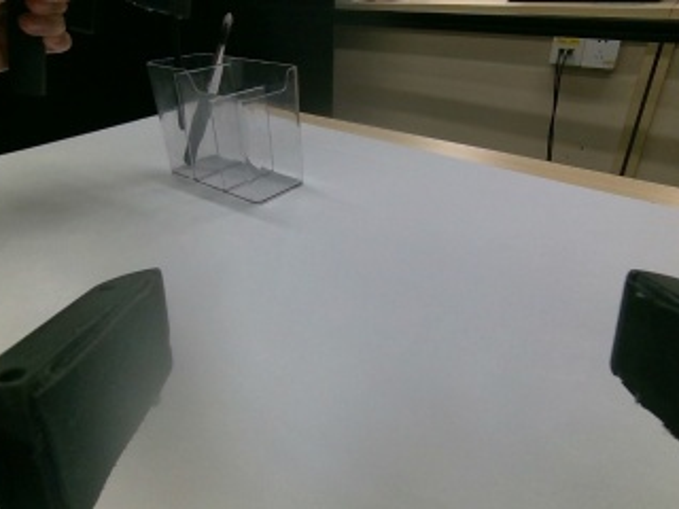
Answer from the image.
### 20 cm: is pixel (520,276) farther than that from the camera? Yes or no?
Yes.

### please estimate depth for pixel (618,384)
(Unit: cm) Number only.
21.1

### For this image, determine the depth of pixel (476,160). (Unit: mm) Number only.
517

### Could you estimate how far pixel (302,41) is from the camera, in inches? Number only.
49.8

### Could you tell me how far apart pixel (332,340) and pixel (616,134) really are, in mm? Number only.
1392

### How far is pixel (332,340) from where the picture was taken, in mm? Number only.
243

